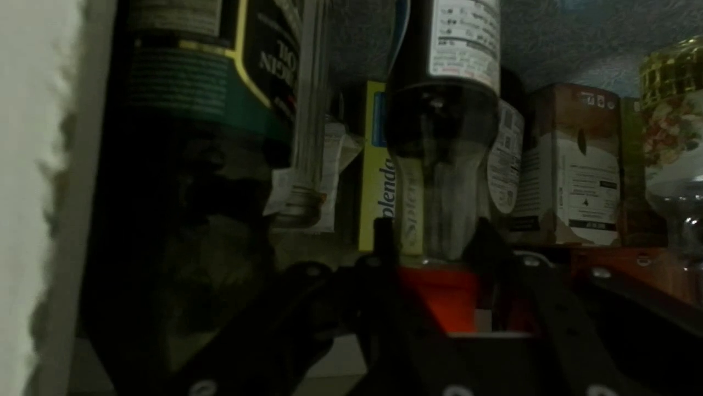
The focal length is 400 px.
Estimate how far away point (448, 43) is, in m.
0.139
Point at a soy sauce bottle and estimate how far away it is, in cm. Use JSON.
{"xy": [442, 88], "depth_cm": 13.7}
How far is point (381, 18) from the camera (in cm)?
25.5
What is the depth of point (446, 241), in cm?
14.3
